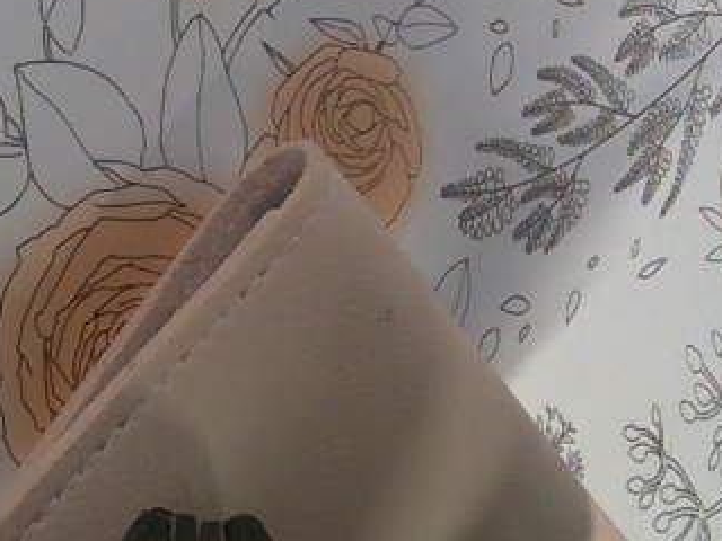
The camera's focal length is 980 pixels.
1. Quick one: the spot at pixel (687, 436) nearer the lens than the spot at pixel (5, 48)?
No.
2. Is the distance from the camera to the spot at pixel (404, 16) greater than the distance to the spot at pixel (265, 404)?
Yes.
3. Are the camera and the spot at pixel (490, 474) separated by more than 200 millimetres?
No.
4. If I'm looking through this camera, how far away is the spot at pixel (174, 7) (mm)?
Approx. 112 millimetres.
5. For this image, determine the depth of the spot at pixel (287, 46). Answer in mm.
Approx. 125 millimetres.
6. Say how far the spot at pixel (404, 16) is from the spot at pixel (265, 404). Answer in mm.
Approx. 64 millimetres.
